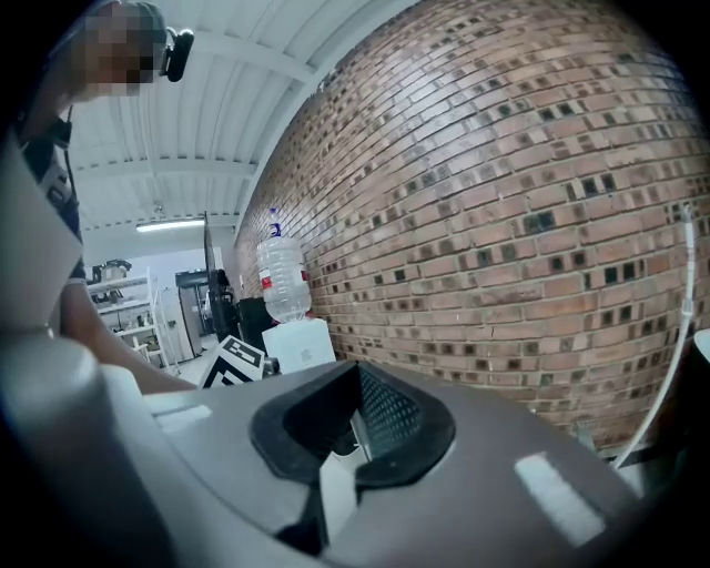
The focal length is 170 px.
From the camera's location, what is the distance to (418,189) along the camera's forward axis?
531 mm

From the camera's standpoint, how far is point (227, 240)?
3088mm

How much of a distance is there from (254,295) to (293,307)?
2101 millimetres

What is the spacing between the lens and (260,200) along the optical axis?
5.505 feet

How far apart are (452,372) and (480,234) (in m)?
0.50

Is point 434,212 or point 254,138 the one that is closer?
point 434,212

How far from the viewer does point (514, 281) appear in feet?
1.25

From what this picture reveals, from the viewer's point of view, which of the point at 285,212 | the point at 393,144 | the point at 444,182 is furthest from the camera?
the point at 285,212

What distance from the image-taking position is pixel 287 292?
0.80 metres

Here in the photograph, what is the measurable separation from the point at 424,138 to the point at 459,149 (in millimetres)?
141

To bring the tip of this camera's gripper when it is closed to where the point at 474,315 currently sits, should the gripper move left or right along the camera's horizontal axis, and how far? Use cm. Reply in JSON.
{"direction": "right", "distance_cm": 37.9}

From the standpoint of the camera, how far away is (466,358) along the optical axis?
50.3 cm

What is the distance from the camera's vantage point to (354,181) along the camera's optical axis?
2.359ft

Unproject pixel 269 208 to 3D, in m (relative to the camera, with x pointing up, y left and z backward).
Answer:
(0.736, 0.899, -1.495)

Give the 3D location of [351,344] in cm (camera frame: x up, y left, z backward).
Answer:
(-36.0, 4.3, -92.4)

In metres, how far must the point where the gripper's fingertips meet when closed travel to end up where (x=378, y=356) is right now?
0.77

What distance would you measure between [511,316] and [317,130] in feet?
4.44

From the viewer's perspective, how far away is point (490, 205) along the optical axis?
0.39 metres

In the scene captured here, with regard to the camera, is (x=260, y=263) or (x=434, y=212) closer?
(x=434, y=212)

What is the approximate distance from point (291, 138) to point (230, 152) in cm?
123.4

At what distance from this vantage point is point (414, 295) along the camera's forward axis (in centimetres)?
61.6

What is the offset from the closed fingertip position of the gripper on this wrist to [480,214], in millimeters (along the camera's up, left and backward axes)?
(251, -369, -310)

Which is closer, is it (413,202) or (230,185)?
(413,202)

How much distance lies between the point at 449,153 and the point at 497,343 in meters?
0.63

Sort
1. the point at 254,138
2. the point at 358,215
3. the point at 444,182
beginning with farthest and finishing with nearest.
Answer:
the point at 254,138
the point at 358,215
the point at 444,182

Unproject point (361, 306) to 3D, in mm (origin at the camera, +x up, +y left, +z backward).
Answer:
(-125, -12, -821)

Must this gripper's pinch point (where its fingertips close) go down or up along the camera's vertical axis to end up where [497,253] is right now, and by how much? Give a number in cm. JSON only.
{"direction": "up", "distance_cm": 13.4}
